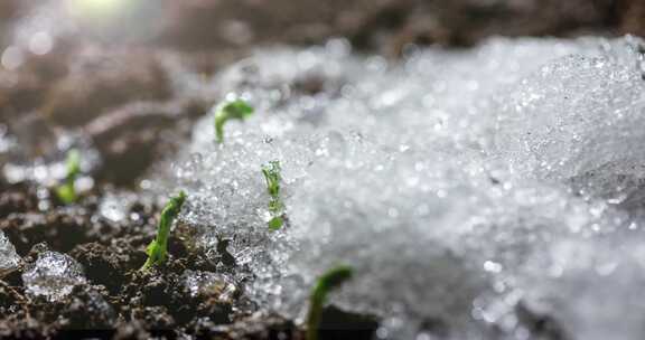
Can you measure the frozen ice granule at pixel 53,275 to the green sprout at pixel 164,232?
That's roughly 1.4 in.
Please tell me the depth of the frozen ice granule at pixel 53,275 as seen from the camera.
It's roughly 10.9 in from the lens.
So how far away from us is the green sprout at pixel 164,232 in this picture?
Looks like 10.9 in.
